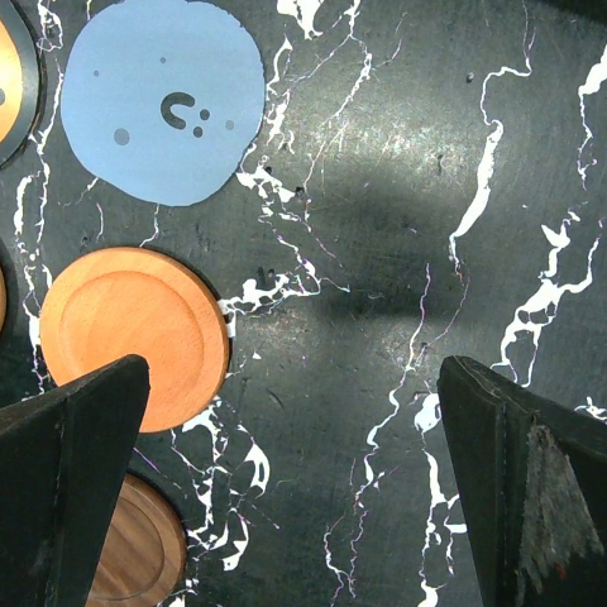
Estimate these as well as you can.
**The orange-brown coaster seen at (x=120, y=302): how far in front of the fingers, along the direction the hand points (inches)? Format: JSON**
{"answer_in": 2.6}

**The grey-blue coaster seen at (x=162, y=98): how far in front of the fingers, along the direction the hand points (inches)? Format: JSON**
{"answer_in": 4.6}

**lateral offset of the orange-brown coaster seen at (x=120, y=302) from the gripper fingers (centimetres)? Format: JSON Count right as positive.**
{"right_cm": -8.1}

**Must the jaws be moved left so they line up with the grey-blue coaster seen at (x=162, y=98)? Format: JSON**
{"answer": true}

